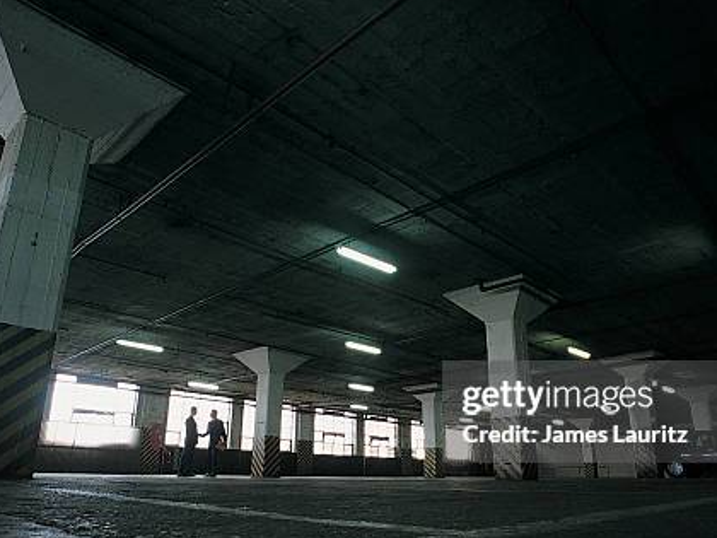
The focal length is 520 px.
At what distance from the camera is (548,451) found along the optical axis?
36.7 meters

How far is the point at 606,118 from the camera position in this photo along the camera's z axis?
7.95m

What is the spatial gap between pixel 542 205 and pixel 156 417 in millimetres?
26609

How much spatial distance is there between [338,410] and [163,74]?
3343 centimetres

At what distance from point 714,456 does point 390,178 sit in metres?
19.5

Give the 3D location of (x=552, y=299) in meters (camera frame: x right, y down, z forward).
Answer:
(5.57, 0.90, 15.04)

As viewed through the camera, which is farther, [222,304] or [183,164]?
[222,304]

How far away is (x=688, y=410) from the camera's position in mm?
25374

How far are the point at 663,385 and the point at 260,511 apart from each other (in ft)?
86.3

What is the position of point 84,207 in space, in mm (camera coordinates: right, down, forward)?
(-5606, -1244, 10581)

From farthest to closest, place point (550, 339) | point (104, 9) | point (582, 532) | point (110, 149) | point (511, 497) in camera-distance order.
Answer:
point (550, 339) > point (110, 149) > point (104, 9) > point (511, 497) > point (582, 532)

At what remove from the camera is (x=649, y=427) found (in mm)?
22301

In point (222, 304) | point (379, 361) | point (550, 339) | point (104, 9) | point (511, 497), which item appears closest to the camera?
point (511, 497)

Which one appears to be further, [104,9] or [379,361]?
[379,361]

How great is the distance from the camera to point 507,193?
994cm

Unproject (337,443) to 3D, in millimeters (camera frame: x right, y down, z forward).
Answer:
(-1629, 13166, 38547)

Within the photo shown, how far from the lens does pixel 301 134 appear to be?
27.6ft

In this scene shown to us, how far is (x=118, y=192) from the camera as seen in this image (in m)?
10.1

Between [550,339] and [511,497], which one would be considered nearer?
[511,497]

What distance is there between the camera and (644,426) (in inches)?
878

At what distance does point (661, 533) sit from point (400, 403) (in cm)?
3272

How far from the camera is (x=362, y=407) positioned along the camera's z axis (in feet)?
119

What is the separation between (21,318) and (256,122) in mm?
4303
